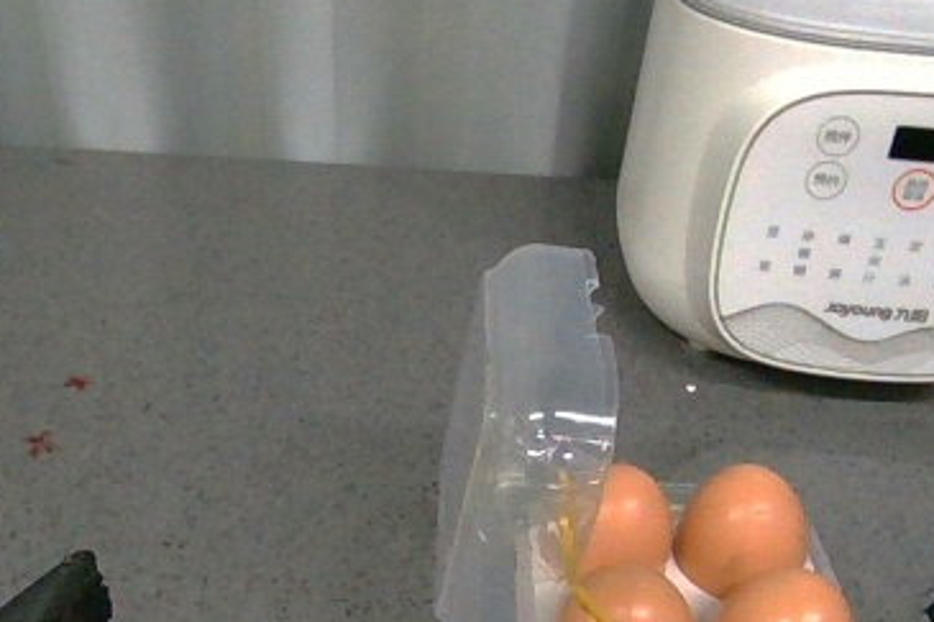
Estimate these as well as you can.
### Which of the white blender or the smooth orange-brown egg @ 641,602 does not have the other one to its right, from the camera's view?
the white blender

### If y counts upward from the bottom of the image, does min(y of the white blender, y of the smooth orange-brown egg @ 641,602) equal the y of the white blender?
no

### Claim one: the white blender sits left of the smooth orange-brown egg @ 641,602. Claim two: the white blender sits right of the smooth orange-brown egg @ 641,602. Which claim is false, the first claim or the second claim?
the first claim

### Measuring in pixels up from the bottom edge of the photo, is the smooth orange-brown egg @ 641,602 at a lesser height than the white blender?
yes

